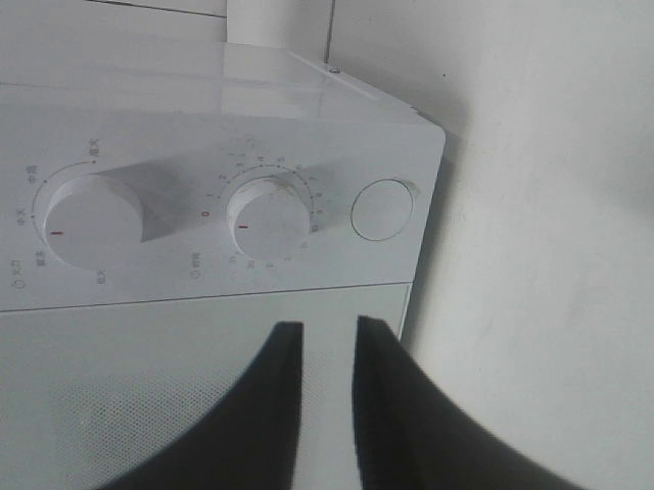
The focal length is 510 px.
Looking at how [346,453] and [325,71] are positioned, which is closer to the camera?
[346,453]

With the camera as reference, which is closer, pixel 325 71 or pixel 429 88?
pixel 429 88

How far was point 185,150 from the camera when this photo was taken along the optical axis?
0.222 metres

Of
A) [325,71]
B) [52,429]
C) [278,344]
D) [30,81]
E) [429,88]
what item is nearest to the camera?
[278,344]

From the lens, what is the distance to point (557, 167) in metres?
0.215

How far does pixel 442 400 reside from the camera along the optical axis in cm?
8.3

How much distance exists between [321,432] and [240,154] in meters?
0.192

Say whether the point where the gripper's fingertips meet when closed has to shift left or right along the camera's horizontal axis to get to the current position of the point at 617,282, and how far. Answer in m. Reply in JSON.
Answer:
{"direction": "right", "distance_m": 0.106}

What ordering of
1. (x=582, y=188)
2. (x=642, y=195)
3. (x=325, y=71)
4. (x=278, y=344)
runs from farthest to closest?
(x=325, y=71)
(x=582, y=188)
(x=642, y=195)
(x=278, y=344)

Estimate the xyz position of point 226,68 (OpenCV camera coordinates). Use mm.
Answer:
(-66, -103, 339)

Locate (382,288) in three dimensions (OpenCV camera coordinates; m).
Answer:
(0.032, 0.036, 0.290)

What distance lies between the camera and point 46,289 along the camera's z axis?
0.754 feet

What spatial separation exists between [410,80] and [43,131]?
0.216 meters

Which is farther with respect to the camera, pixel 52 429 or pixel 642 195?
pixel 52 429

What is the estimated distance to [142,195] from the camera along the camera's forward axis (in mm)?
224

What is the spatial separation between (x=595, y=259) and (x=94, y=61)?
0.276 metres

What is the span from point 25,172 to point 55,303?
0.208 feet

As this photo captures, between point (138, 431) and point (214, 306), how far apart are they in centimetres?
8.5

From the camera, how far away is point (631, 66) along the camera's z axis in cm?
18.3

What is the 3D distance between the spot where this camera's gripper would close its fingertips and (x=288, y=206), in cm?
11.8

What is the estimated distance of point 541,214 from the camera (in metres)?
0.224

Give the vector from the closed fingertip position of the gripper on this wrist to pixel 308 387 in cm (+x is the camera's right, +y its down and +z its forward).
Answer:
(-1.1, 6.6, 18.5)

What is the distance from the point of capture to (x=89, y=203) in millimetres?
203

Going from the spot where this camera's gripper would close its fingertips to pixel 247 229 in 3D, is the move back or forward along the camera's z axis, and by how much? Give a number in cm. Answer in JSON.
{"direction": "forward", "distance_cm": 10.8}

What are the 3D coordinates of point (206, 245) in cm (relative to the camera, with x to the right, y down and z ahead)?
(-5.7, 1.0, 24.4)

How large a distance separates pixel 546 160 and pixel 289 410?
0.176 meters

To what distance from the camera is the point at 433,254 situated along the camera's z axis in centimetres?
30.5
